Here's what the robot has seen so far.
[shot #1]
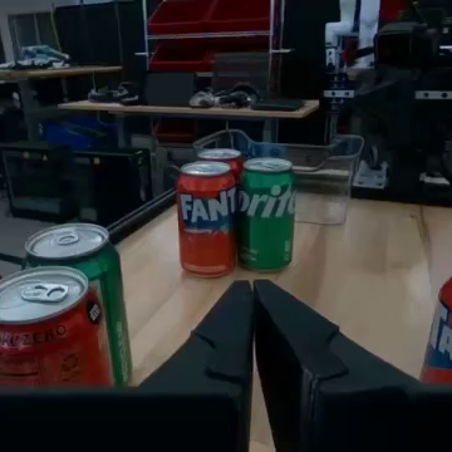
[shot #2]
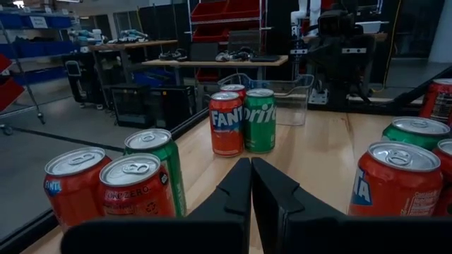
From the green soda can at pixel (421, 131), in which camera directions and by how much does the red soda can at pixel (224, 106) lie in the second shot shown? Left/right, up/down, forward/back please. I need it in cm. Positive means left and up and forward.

(22.0, 4.4, 16.4)

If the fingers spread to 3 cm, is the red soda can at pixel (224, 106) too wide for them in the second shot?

yep

